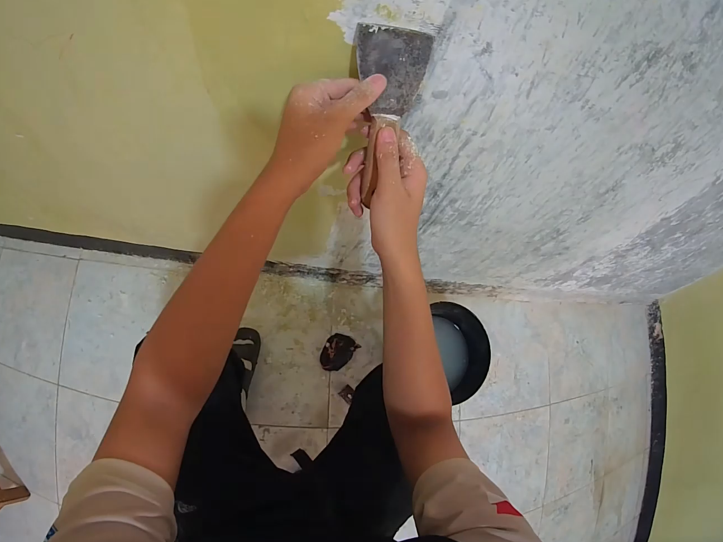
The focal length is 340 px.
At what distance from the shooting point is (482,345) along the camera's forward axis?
76.9 cm

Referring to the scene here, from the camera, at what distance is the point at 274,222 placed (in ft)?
0.98

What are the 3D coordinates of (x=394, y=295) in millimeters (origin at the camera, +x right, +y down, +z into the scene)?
(37, 27, 384)

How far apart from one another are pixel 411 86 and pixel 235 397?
1.467 feet

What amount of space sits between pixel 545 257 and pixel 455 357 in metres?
0.33

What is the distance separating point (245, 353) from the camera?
2.595ft

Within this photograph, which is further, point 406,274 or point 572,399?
point 572,399

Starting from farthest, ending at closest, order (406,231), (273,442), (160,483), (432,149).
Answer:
1. (273,442)
2. (432,149)
3. (406,231)
4. (160,483)

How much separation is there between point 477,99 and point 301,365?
75.2 cm

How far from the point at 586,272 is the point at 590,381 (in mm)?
522

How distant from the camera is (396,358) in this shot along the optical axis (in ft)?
1.35

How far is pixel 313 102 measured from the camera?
283 millimetres

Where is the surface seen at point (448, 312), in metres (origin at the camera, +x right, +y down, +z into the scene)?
(0.208, 0.099, 0.793)

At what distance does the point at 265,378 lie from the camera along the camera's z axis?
2.756 ft

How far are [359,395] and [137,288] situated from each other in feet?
2.21

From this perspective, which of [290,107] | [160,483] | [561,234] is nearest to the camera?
[160,483]

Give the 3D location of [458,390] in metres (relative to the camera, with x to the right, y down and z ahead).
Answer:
(0.235, 0.283, 0.757)

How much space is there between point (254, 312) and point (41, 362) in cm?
71.6

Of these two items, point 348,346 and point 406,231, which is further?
point 348,346

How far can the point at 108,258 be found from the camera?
0.81 m

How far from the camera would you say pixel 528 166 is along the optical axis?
46.3 cm

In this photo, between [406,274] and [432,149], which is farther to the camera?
[432,149]

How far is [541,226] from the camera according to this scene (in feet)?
2.08
